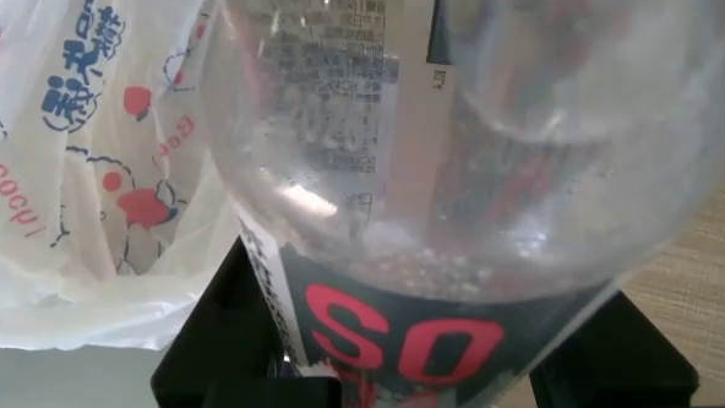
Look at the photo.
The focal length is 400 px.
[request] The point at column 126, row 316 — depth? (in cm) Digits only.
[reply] 26.1
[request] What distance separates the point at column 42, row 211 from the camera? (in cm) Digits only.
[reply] 30.2
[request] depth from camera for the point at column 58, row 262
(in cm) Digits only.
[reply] 31.0
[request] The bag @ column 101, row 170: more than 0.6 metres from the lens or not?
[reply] No.
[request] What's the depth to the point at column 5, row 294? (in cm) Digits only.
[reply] 26.2
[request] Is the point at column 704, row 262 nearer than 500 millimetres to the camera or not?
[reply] Yes.
